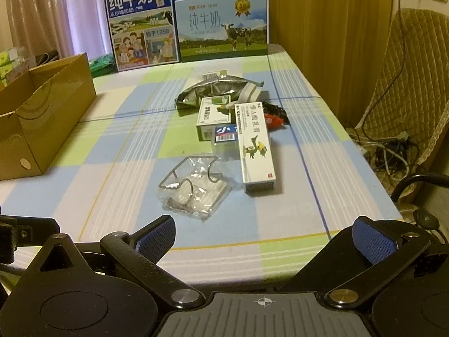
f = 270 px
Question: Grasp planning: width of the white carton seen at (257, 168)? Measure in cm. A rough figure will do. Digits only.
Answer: 4

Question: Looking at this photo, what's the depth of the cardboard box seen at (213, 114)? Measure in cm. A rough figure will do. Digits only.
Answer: 46

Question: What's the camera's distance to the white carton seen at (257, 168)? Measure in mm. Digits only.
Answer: 336

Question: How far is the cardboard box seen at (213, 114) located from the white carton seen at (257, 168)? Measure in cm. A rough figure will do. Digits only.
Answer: 17

